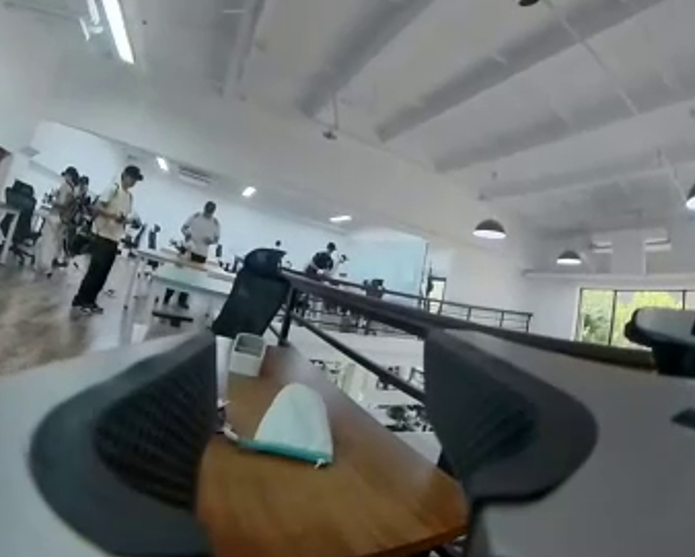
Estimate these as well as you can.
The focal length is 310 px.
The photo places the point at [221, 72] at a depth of 3.41m.
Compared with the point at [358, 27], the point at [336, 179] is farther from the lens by 2.40m.
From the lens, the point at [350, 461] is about 0.58m away.
